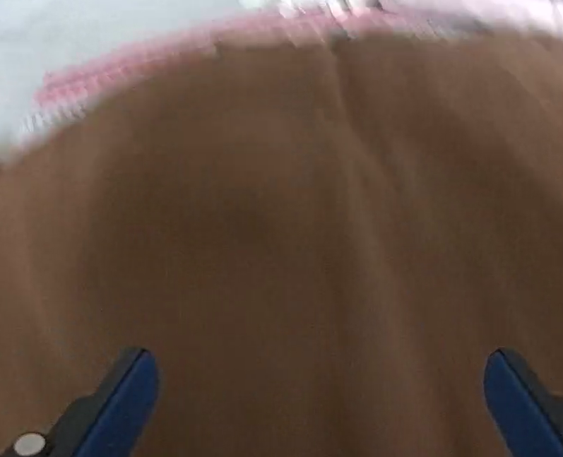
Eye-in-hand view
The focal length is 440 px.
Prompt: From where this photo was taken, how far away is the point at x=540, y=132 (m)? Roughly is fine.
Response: Roughly 0.20 metres.

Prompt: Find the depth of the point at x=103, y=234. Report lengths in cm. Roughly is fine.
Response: 17 centimetres from the camera.

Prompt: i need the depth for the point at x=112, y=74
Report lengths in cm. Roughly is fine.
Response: Estimated at 36 centimetres.

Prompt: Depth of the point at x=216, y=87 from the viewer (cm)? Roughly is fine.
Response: Looks like 23 centimetres.

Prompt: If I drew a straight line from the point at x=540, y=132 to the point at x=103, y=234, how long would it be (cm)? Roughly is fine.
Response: approx 22 centimetres

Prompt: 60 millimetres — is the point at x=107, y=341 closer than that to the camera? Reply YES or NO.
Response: NO

